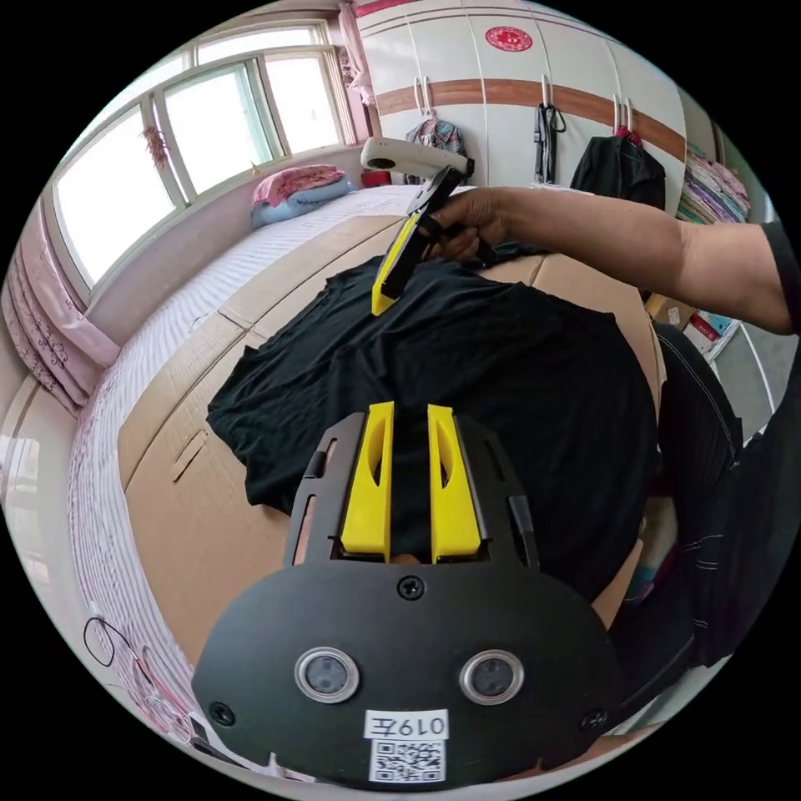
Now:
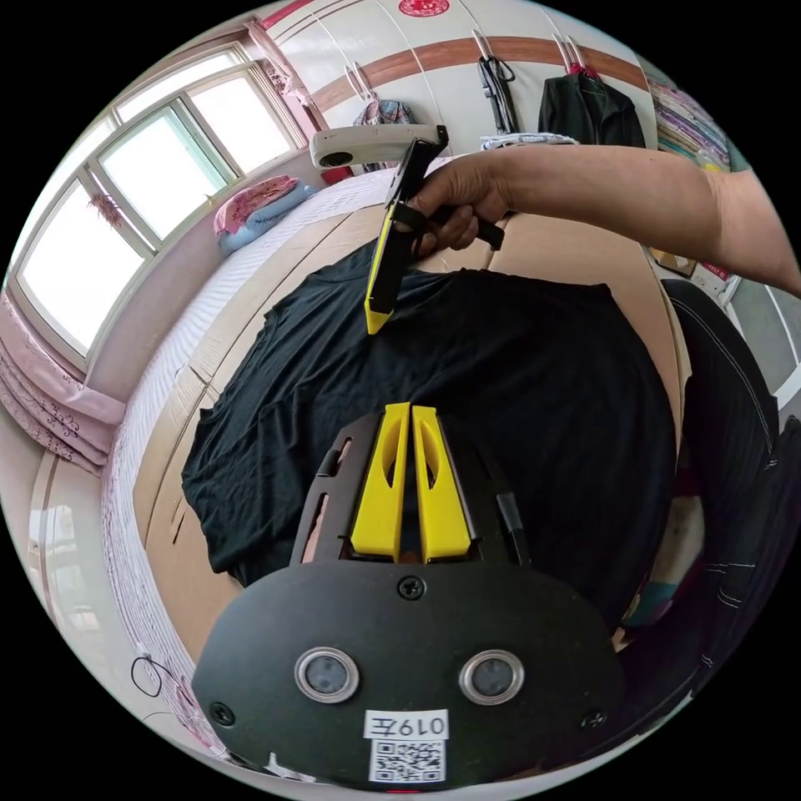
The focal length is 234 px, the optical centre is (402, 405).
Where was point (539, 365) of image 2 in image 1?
[571, 352]
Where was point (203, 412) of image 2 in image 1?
[248, 350]
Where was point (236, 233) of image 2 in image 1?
[276, 207]
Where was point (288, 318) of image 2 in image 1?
[354, 286]
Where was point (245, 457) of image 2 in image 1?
[310, 389]
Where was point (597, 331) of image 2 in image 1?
[606, 341]
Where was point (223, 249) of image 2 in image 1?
[254, 219]
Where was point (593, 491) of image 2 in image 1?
[608, 432]
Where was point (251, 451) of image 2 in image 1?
[319, 384]
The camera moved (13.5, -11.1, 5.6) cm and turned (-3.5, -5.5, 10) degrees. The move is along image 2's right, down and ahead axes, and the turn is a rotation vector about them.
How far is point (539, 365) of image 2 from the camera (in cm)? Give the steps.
In image 1: (571, 352)
Lens distortion: too large to triangulate
Estimated depth ≈ 23.0 cm
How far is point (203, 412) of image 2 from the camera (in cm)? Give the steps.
In image 1: (248, 350)
Lens distortion: too large to triangulate
Estimated depth ≈ 41.7 cm
